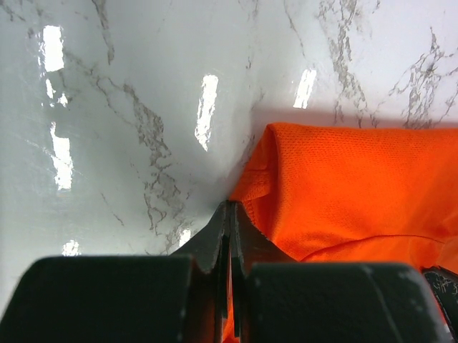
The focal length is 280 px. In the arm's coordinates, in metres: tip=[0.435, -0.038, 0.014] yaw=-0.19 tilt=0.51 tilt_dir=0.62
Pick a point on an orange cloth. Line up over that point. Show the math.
Orange cloth: pixel (333, 193)
Where the gripper would land: (228, 204)
Gap right in the picture ~ 0.062 m
Gap up in the picture ~ -0.002 m
Picture right, in the arm's axes = (cos(yaw), sin(yaw)) = (cos(-0.19), sin(-0.19)) = (0.982, -0.189)
Picture up, in the arm's axes = (-sin(yaw), cos(yaw)) = (0.189, 0.982)
Move = gap right * picture right + gap up * picture up = 0.062 * (0.982, -0.189) + (-0.002) * (0.189, 0.982) = (0.061, -0.014) m
Goal = tip + move = (0.435, -0.038) + (0.061, -0.014) = (0.496, -0.052) m
Length of the move = sqrt(0.061**2 + (-0.014)**2) = 0.063 m
Lined up to begin with (within 0.02 m)? 0.063 >= 0.02, so no
